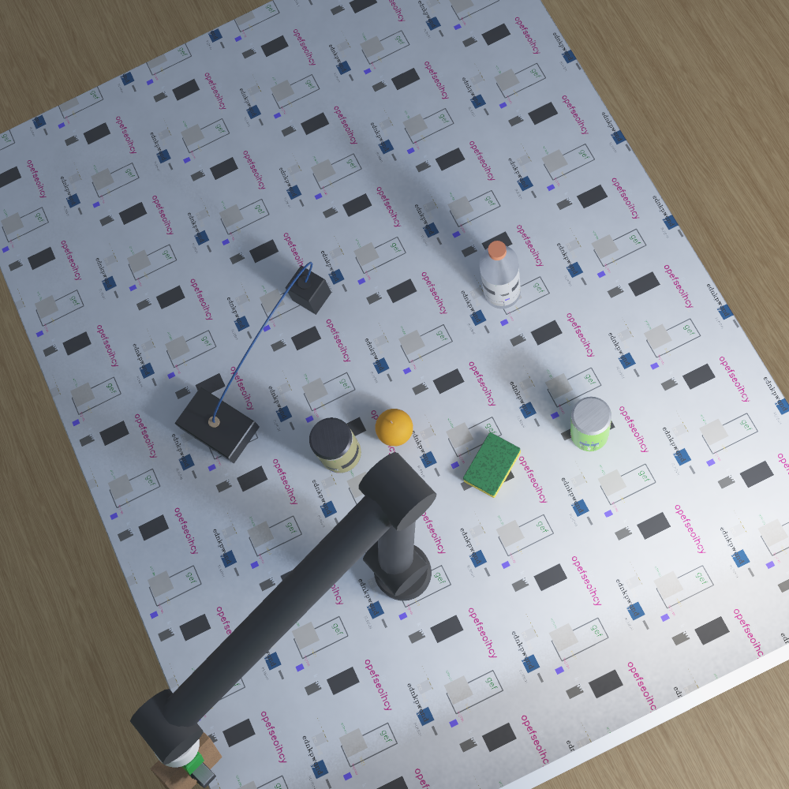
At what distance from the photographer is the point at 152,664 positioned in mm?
2959

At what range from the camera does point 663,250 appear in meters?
2.25

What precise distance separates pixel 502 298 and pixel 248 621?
77.4 cm

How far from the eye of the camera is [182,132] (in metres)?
2.44

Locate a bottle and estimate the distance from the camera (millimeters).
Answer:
(500, 275), 2119 millimeters

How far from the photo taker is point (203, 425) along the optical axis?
2.22 m

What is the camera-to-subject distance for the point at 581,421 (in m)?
2.06

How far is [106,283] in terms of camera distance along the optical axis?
2.37m

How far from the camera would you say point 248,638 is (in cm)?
174.9

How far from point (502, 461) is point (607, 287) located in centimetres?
37.5

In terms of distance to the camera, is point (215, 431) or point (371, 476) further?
point (215, 431)

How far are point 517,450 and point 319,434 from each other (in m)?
0.34

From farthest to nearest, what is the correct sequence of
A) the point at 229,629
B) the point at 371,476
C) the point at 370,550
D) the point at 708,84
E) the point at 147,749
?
the point at 708,84, the point at 147,749, the point at 229,629, the point at 370,550, the point at 371,476

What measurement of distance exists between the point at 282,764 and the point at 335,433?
21.94 inches

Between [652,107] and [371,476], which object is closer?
[371,476]

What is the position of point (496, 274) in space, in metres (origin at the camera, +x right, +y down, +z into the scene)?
(0.173, -0.203, 2.118)

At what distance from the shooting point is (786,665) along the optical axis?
9.120ft

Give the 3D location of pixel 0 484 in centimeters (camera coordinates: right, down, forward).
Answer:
(-98.9, 22.5, 313.6)
